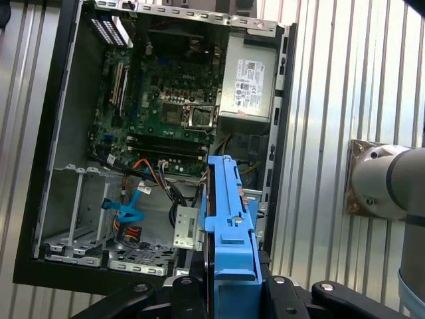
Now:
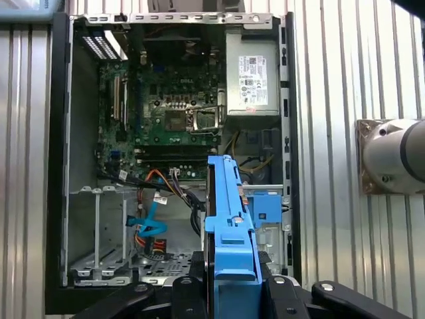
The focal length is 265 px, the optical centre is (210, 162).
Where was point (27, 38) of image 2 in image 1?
[40, 13]
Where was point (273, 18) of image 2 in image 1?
[277, 27]
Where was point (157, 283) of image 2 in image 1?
[125, 268]
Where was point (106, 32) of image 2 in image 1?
[114, 17]
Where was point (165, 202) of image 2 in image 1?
[148, 192]
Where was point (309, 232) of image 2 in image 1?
[287, 243]
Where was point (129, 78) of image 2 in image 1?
[131, 65]
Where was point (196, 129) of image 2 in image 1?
[191, 125]
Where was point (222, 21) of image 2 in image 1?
[227, 23]
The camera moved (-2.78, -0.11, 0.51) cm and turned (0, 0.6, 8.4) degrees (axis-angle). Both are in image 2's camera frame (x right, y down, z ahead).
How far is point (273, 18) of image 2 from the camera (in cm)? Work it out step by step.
In image 1: (277, 27)
Lens distortion: small
With the camera's turn undone = (277, 27) rotated by (0, -0.6, -8.4) degrees = (254, 19)
Parallax in x = 254 - 273 = -19 px
Pixels from centre = 254 - 210 = 44 px
Depth = (focal length * move right - pixels from centre * move ahead) / parallax = (265 * (-2.78) - 44 * 0.51) / (-19) = (-736.7 - 22.44) / (-19) = -759.14 / (-19) = 40.0 cm
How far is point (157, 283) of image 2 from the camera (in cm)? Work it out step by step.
In image 1: (125, 268)
Lens distortion: small
With the camera's turn undone = (125, 268) rotated by (0, -0.6, -8.4) degrees = (138, 280)
Parallax in x = 138 - 157 = -19 px
Pixels from centre = 138 - 210 = -72 px
Depth = (focal length * move right - pixels from centre * move ahead) / parallax = (265 * (-2.78) - (-72) * 0.51) / (-19) = (-736.7 - (-36.72)) / (-19) = -699.98 / (-19) = 36.8 cm
